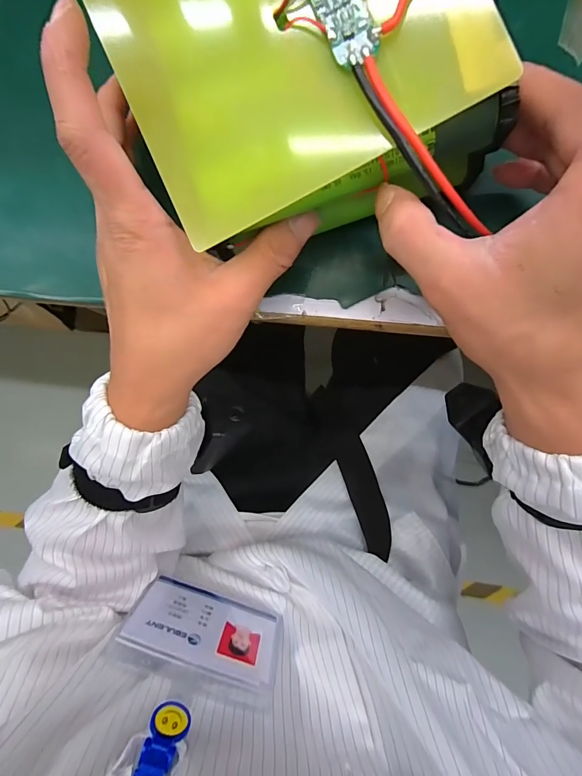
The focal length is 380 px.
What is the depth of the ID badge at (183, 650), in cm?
24.6
